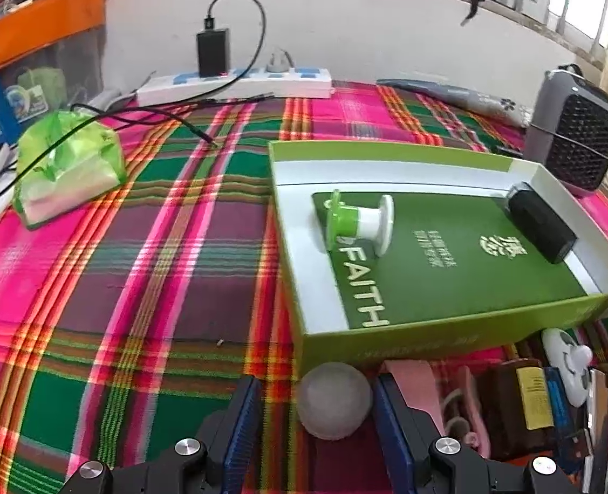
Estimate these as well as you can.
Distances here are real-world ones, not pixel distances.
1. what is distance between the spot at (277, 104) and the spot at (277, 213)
252 mm
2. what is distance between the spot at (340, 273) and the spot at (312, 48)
526 mm
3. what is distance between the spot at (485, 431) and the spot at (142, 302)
167 mm
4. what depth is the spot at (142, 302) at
156 mm
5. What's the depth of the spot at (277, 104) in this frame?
363 mm
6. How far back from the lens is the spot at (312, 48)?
534 mm
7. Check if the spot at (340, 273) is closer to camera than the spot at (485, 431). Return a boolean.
false
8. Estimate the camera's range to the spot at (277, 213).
161 mm
